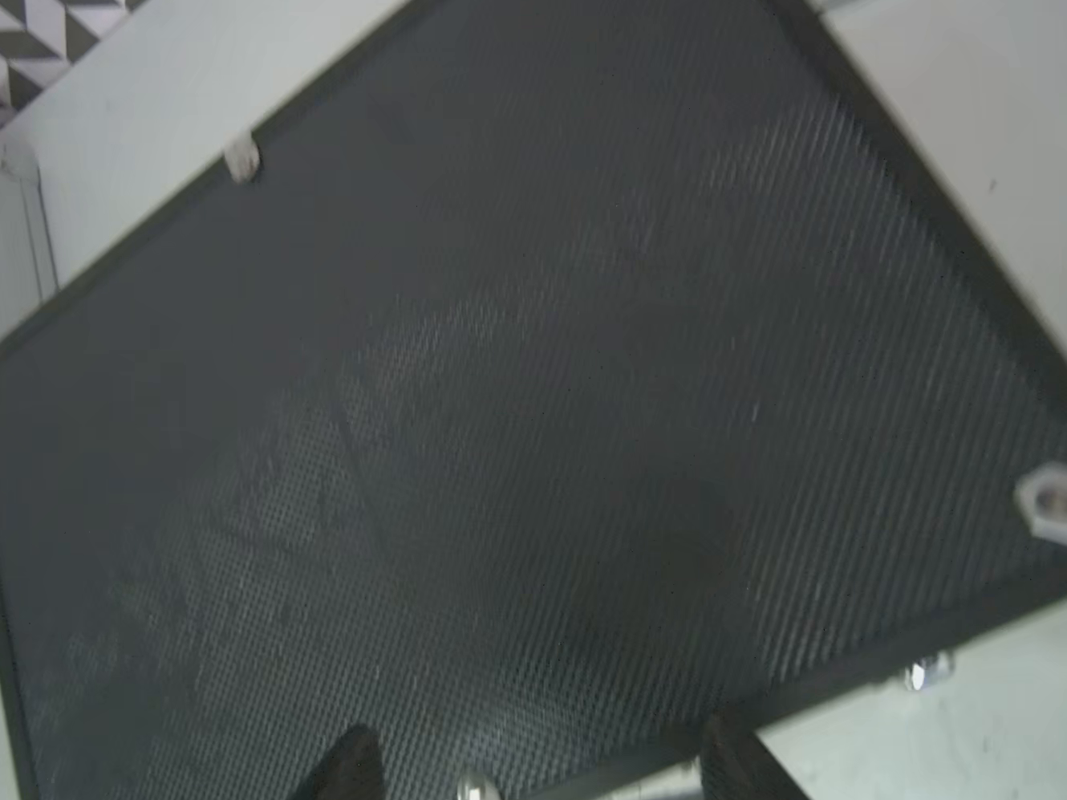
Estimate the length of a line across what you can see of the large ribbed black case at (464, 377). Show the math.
Actual span ≈ 20.1 cm
Edge pixels: (337, 67), (629, 779)
Apparent span = sqrt((629 - 337)^2 + (779 - 67)^2) = 770 px
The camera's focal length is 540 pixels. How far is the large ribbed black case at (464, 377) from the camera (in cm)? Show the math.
Distance = focal length * actual span / apparent span = 540 * 20.1 / 770 = 14.1 cm
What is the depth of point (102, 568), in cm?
17.1
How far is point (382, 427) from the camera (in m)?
0.148
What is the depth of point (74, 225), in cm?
28.0
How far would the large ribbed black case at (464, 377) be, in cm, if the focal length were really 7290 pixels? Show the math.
Distance = focal length * actual span / apparent span = 7290 * 20.1 / 770 = 190.3 cm
